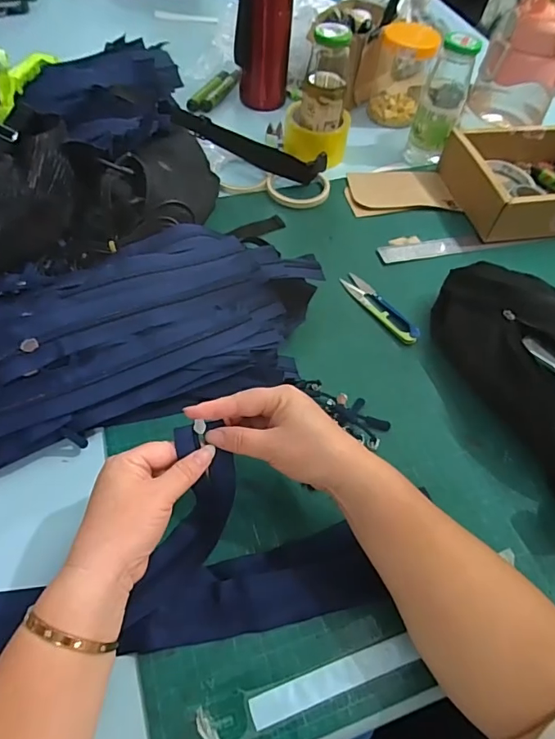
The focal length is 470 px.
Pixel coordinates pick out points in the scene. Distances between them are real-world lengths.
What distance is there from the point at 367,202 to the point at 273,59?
0.975ft

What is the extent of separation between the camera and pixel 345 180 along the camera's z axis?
68.5 cm

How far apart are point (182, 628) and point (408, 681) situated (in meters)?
0.17

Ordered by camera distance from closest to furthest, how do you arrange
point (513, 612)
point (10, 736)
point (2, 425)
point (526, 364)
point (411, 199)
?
1. point (10, 736)
2. point (513, 612)
3. point (2, 425)
4. point (526, 364)
5. point (411, 199)

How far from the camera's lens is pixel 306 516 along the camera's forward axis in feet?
1.36

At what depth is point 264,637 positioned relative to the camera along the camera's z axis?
1.173ft

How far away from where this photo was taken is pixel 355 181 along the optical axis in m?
0.69

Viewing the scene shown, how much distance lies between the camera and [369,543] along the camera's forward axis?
1.165 feet

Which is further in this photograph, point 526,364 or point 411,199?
point 411,199

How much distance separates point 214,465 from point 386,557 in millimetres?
151

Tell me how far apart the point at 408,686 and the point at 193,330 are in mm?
351

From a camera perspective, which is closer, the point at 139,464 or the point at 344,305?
the point at 139,464

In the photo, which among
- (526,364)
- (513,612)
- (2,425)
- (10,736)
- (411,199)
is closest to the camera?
(10,736)

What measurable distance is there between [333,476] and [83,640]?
19.2cm

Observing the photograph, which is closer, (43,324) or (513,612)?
(513,612)

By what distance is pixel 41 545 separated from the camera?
0.39 meters

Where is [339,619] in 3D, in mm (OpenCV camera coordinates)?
(49, 198, 369)

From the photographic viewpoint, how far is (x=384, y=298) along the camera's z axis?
0.56m

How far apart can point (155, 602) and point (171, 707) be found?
0.07 m

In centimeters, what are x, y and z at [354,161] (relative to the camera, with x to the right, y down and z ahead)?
(11.9, -32.2, 72.1)

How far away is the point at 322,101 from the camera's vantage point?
0.64 m

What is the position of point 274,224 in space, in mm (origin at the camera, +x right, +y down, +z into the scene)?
(-4, -195, 625)

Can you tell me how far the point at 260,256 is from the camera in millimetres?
509
